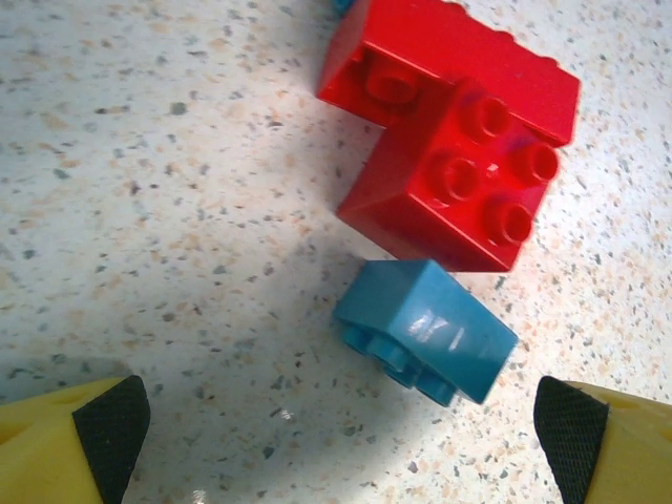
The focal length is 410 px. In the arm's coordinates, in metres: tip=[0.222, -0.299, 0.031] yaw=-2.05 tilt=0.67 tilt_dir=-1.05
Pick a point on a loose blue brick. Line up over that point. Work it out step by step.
Loose blue brick: at (425, 332)
Spot straight below the gripper: (313, 381)
Error right in the picture ≈ 0.015 m
Error up in the picture ≈ 0.016 m
Picture right, in the arm's axes = (cos(yaw), sin(yaw)) = (cos(-2.05), sin(-2.05)) = (-0.461, -0.887)
Picture up, in the arm's axes = (-sin(yaw), cos(yaw)) = (0.887, -0.461)
Move = error right × picture right + error up × picture up = 0.015 × (-0.461, -0.887) + 0.016 × (0.887, -0.461) = (0.007, -0.021) m
Target = tip + move = (0.222, -0.299) + (0.007, -0.021) = (0.229, -0.320) m
Distance to move = √(0.007² + (-0.021)²) = 0.022 m
Lined up before moving (within 0.02 m)? 0.022 ≥ 0.02, so no
